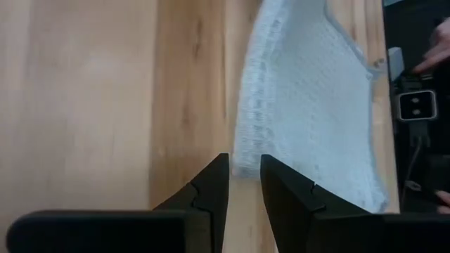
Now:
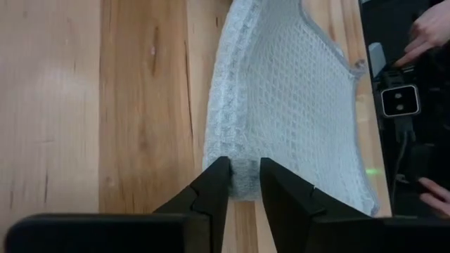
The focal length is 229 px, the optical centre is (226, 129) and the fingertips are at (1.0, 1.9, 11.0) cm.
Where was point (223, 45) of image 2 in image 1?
[254, 37]
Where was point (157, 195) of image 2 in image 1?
[194, 167]
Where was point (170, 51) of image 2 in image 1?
[210, 41]
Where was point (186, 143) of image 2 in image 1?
[220, 121]
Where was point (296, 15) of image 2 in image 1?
[320, 13]
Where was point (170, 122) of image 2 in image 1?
[208, 103]
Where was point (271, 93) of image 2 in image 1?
[294, 86]
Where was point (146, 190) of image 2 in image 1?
[186, 161]
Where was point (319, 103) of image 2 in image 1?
[337, 101]
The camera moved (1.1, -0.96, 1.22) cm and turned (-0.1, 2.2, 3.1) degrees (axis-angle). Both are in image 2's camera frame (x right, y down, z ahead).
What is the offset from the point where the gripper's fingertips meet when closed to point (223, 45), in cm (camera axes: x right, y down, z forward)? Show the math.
Match in image 1: (254, 37)
Lens distortion: small
With the camera's turn undone = (254, 37) rotated by (0.1, -2.2, -3.1) degrees = (240, 36)
Parallax in x = 240 - 223 = 17 px
Pixels from centre = 240 - 226 = 14 px
Depth = (focal length × move right - pixels from centre × move ahead) / parallax = (229 × 1.1 - 14 × 1.22) / 17 = (251.9 - 17.08) / 17 = 234.82 / 17 = 13.8 cm
Right of the camera = (x - centre x) × depth / focal length = (223 - 226) × 13.8 / 229 = -0.2 cm
Down from the camera = (y - centre y) × depth / focal length = (45 - 129) × 13.8 / 229 = -5.1 cm
Offset = (right, down, depth) - fingertips = (-0.2, -5.1, 13.8) - (1.0, 1.9, 11.0) = (-1.2, -7.0, 2.8) cm
Between the fingers? no
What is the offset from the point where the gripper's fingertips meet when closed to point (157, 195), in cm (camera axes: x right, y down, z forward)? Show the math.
Match in image 1: (194, 167)
Lens distortion: small
With the camera's turn undone = (194, 167) rotated by (0.1, -2.2, -3.1) degrees = (187, 169)
Parallax in x = 187 - 157 = 30 px
Pixels from centre = 187 - 226 = -39 px
Depth = (focal length × move right - pixels from centre × move ahead) / parallax = (229 × 1.1 - (-39) × 1.22) / 30 = (251.9 - (-47.58)) / 30 = 299.48 / 30 = 10.0 cm
Right of the camera = (x - centre x) × depth / focal length = (157 - 226) × 10.0 / 229 = -3.0 cm
Down from the camera = (y - centre y) × depth / focal length = (195 - 129) × 10.0 / 229 = 2.9 cm
Offset = (right, down, depth) - fingertips = (-3.0, 2.9, 10.0) - (1.0, 1.9, 11.0) = (-4.0, 1.0, -1.0) cm
Between the fingers? maybe
